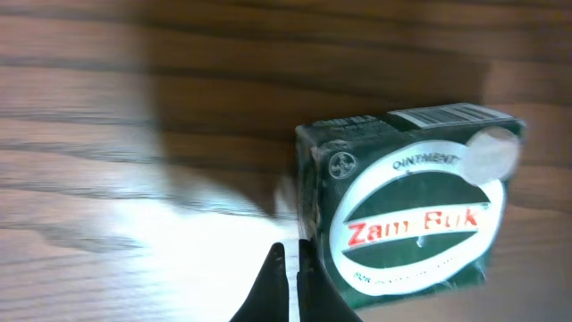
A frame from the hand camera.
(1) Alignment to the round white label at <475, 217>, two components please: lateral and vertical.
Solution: 6 centimetres to the right, 2 centimetres up
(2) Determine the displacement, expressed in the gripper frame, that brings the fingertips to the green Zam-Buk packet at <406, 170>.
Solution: 3 centimetres to the right, 4 centimetres up, 0 centimetres back
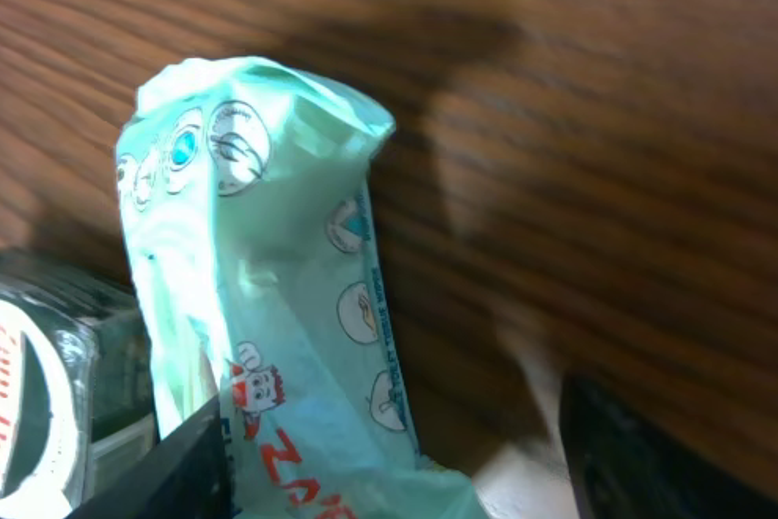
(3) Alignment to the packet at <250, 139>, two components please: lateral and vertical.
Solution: 2 centimetres to the left, 5 centimetres up
